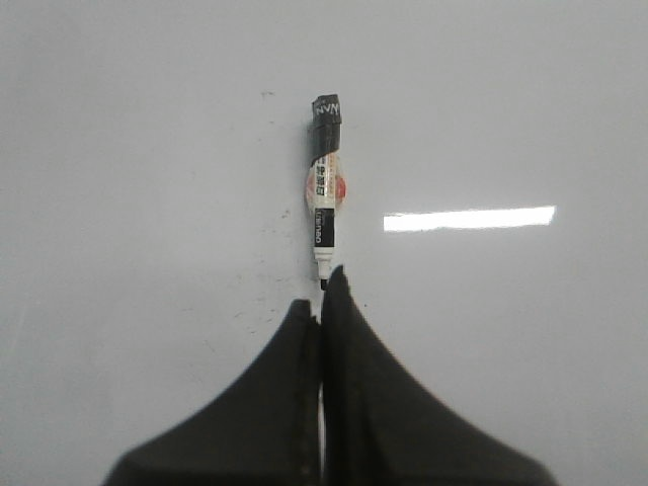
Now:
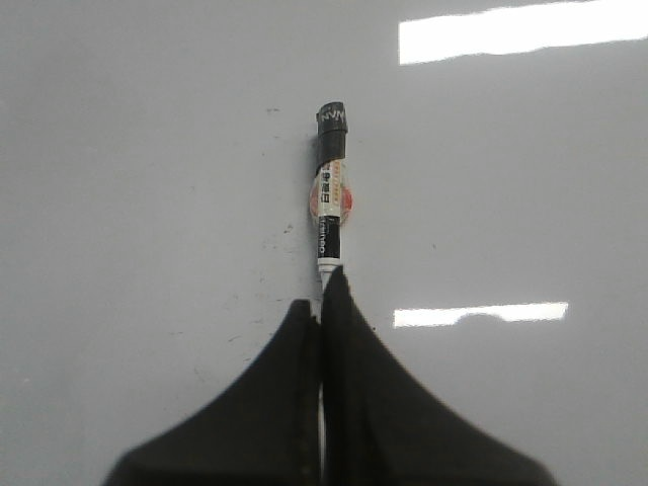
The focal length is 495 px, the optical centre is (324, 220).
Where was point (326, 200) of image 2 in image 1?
[321, 193]
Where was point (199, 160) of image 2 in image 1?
[198, 145]
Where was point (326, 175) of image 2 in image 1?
[321, 169]
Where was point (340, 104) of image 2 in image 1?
[334, 97]
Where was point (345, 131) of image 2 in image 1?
[339, 123]
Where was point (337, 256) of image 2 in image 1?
[332, 245]
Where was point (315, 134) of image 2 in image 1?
[310, 121]
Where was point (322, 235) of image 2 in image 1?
[318, 226]
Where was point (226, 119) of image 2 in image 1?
[222, 103]
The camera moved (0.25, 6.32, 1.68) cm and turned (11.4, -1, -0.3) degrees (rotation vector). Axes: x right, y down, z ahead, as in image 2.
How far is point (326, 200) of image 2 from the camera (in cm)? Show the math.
Match in image 1: (321, 193)
Lens distortion: small
Without the rotation = (321, 193) rotated by (-11.4, 1, 0.3) degrees = (330, 292)
Disparity in y = 292 - 200 = 92 px
Pixels from centre = 292 - 220 = 72 px
Depth = (focal length * move down - pixels from centre * move ahead) / disparity = (495 * 6.32 - 72 * 1.68) / 92 = (3128.4 - 120.96) / 92 = 3007.44 / 92 = 32.7 cm
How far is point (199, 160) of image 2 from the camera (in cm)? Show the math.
Match in image 1: (198, 145)
Lens distortion: small
Without the rotation = (198, 145) rotated by (-11.4, 1, 0.3) degrees = (209, 244)
Disparity in y = 244 - 160 = 84 px
Pixels from centre = 244 - 220 = 24 px
Depth = (focal length * move down - pixels from centre * move ahead) / disparity = (495 * 6.32 - 24 * 1.68) / 84 = (3128.4 - 40.32) / 84 = 3088.08 / 84 = 36.8 cm
